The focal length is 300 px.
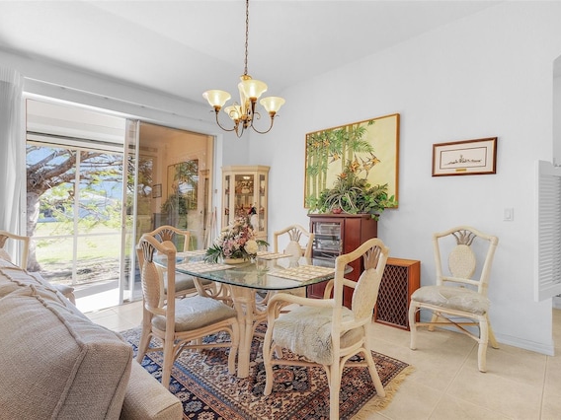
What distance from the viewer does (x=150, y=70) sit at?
3.49m

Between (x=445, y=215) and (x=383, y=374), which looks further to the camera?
(x=445, y=215)

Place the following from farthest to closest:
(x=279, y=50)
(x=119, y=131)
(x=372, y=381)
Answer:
(x=119, y=131) → (x=279, y=50) → (x=372, y=381)

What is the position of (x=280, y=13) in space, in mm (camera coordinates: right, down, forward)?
(9, -1780, 2691)

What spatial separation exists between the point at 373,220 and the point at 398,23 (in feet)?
6.60

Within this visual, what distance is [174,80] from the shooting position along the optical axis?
12.3 ft

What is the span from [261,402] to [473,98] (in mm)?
3117

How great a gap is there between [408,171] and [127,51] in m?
3.21

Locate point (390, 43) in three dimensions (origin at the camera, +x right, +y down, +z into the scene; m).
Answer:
(1.22, -1.84, 3.25)

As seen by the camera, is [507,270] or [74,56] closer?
[507,270]

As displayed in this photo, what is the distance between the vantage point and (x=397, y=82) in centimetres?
328

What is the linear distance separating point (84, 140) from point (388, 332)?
15.9ft

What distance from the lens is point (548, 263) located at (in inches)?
90.8

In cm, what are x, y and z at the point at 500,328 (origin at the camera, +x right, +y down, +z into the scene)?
(197, 107, 261)

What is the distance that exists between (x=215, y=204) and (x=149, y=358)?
2.73 meters

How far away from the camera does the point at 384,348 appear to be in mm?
2505

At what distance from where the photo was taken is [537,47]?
2.45 metres

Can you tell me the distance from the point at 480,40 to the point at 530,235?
1837 mm

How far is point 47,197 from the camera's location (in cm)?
431

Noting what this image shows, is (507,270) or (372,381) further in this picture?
(507,270)

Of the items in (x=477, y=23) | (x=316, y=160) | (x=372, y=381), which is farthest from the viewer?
(x=316, y=160)

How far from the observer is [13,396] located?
610 mm

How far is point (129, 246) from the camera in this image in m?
3.95
